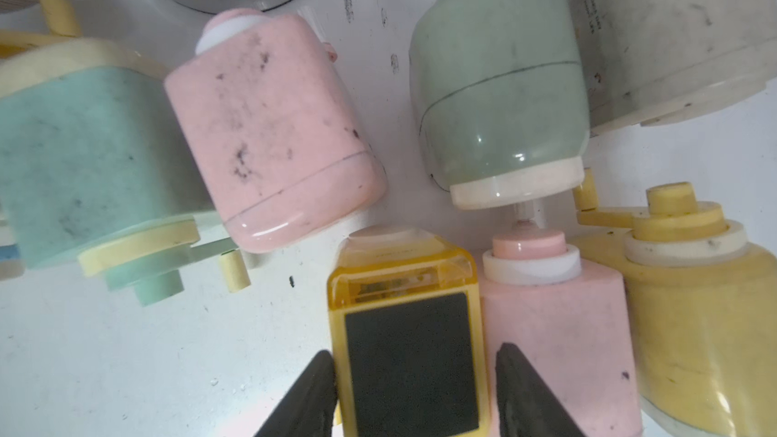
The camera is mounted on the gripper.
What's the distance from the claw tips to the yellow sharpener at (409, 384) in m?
0.008 m, roughly.
